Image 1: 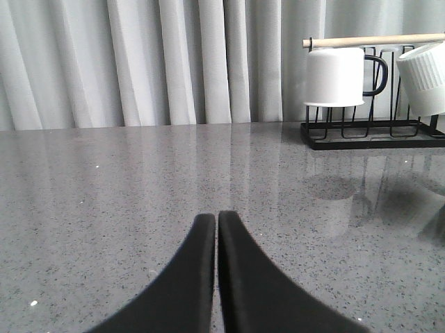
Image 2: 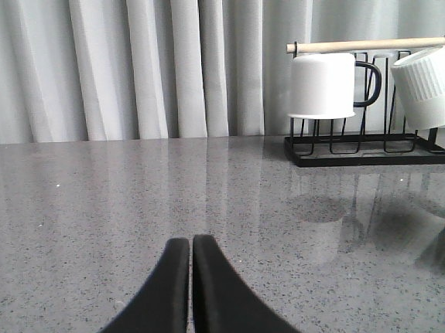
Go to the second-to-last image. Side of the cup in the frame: right.
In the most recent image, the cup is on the right.
